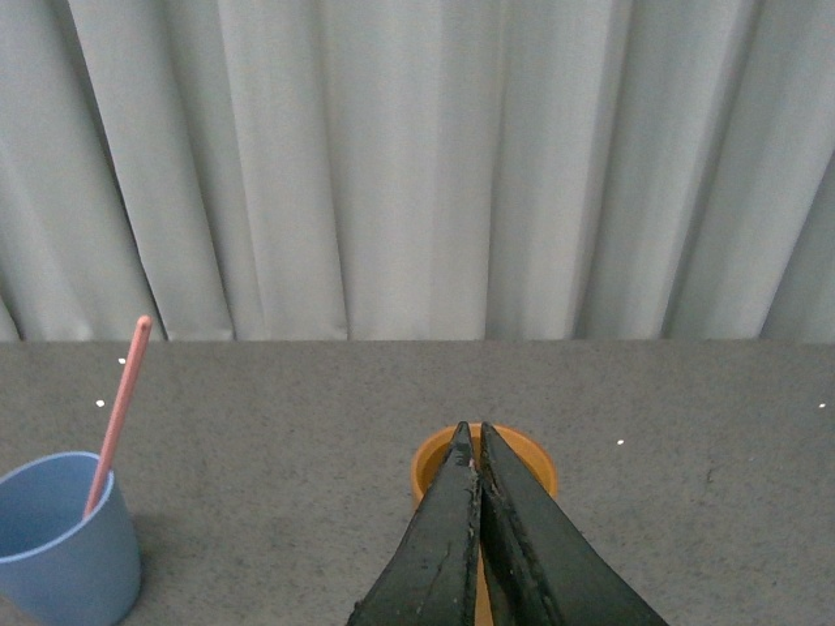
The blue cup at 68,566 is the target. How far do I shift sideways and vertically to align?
0.208m left, then 0.200m down
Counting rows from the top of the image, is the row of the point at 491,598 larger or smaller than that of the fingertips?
larger
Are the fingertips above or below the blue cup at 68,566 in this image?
above
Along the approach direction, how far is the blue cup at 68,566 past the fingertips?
0.107m
